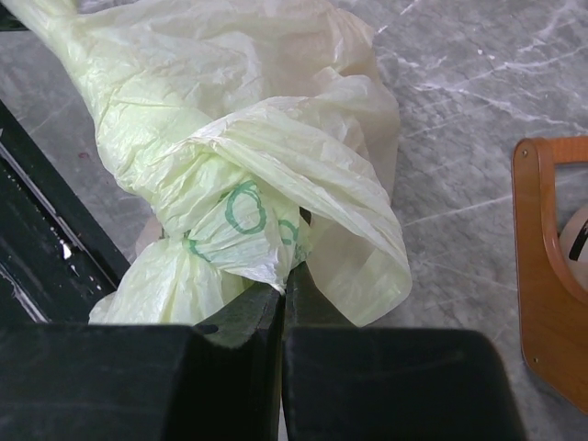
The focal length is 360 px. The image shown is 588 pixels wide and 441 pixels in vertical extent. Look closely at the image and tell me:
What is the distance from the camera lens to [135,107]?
11.4cm

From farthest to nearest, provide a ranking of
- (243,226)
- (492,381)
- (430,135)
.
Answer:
1. (430,135)
2. (243,226)
3. (492,381)

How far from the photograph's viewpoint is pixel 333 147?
120 mm

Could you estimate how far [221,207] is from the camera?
105mm

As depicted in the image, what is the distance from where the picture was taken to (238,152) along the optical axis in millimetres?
103

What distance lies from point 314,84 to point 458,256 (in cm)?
22.7

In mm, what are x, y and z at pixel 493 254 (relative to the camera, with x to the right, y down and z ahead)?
(166, 31, 309)

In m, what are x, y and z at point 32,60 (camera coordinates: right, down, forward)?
(-0.254, -0.150, 0.338)

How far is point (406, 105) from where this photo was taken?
1.018 ft

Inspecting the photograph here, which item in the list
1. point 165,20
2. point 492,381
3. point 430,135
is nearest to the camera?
point 492,381

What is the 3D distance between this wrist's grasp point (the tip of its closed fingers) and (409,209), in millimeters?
194

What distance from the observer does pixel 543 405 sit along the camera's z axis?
0.31 m

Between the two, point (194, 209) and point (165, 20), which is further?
point (165, 20)

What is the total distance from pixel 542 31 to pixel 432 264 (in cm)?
21.5

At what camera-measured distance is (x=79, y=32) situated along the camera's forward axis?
0.12 meters

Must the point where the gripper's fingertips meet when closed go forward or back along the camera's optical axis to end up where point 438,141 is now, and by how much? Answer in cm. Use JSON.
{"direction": "forward", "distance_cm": 16.0}

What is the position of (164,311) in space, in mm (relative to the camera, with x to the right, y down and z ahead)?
(-40, 27, 105)

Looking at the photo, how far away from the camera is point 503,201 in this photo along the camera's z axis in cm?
30.7

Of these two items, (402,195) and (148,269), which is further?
(402,195)

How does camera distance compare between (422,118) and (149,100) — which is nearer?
(149,100)

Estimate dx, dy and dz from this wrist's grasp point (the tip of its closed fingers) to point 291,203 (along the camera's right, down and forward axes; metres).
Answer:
(0.002, -0.023, -0.037)

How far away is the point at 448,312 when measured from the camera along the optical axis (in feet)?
1.03

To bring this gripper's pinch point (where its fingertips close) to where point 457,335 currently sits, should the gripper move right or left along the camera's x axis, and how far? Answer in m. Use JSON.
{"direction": "right", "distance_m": 0.020}

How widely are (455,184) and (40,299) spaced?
399mm

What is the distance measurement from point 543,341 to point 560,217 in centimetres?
10.3

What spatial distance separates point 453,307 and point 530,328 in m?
0.06

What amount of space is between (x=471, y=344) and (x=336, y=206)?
0.263 ft
